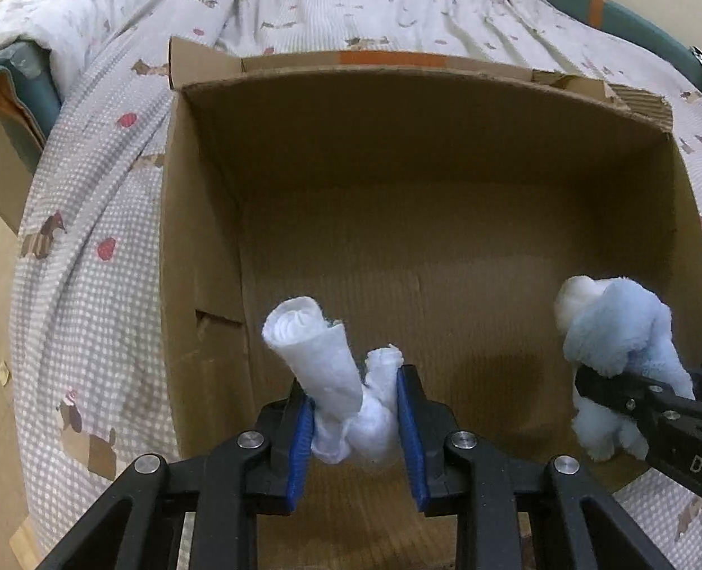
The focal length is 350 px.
Which is farther away in this picture, the rolled white cloth @ (326, 361) or the checked cover @ (96, 214)? Tell me briefly. -> I'd go with the checked cover.
Tell me the distance from the viewpoint to the spot at pixel (80, 318). In mm, please. Tell me briefly. -> 209 millimetres or so.
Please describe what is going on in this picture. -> A black gripper with blue pads is holding a rolled piece of white cloth over an open cardboard box. On the right, another black gripper is holding a soft bundle of light blue and white fabric. The box sits on a patterned fabric cover.
What's farther from the viewpoint: the open cardboard box @ (202, 214) or the spot at pixel (481, 457)? Tell me briefly. -> The open cardboard box @ (202, 214), it's more distant.
In terms of depth, which comes first from the camera: the spot at pixel (400, 95) or the spot at pixel (79, 306)? Tell me briefly. -> I'd say the spot at pixel (400, 95).
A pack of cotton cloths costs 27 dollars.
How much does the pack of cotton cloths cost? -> The pack of cotton cloths costs 27 dollars.
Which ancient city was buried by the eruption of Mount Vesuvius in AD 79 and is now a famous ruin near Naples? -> Pompeii
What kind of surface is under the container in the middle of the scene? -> It is resting on a pale checked fabric cover printed with small animals and red spots.
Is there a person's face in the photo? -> No, there isn't.
